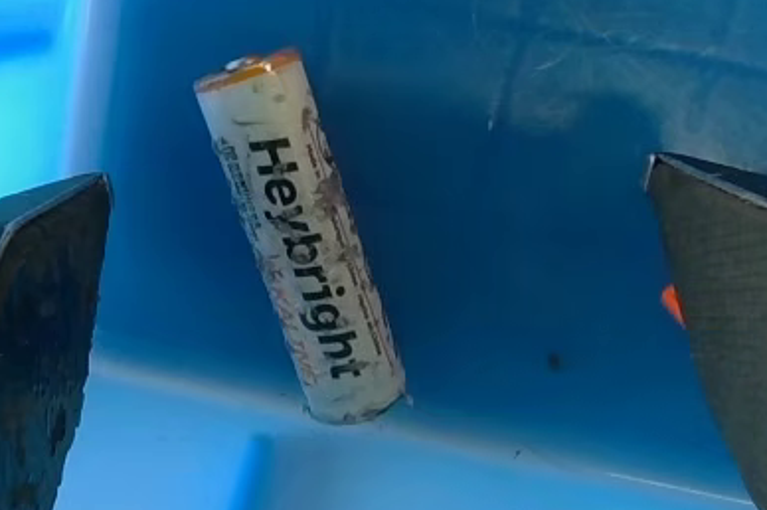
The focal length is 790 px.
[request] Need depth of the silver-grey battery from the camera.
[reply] 3.9 in
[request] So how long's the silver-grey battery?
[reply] 2.0 in
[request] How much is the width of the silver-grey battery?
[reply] 0.5 in
